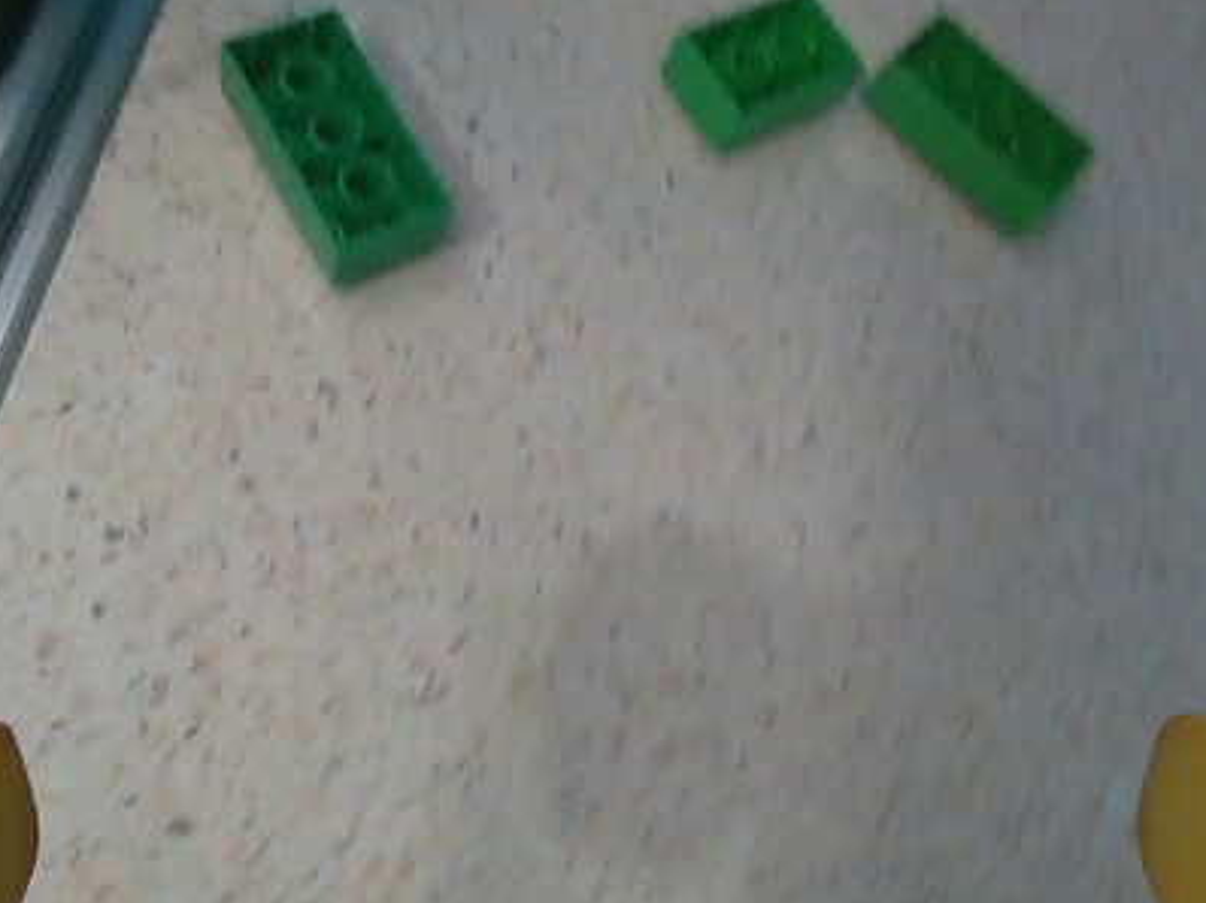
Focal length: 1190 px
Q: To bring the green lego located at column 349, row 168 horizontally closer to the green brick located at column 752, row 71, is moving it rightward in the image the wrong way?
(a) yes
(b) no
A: b
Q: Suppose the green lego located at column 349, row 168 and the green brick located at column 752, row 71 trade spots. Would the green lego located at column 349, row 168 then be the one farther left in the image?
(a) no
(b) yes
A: a
